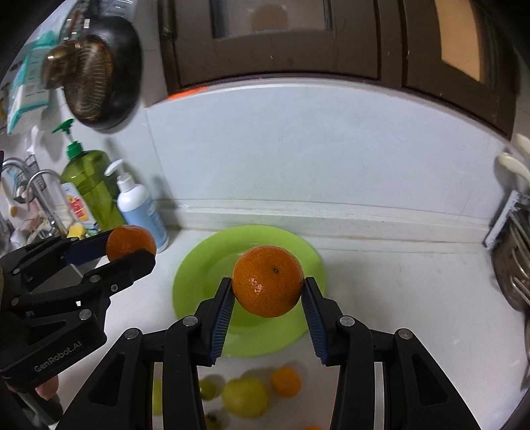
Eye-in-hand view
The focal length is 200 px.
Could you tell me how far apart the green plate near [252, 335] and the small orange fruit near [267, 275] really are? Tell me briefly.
Roughly 16.6 centimeters.
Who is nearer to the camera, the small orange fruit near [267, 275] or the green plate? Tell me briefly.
The small orange fruit is nearer.
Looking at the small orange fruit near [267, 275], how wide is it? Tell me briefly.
About 3.9 centimeters.
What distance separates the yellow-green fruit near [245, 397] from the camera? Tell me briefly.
About 14.3 centimeters.
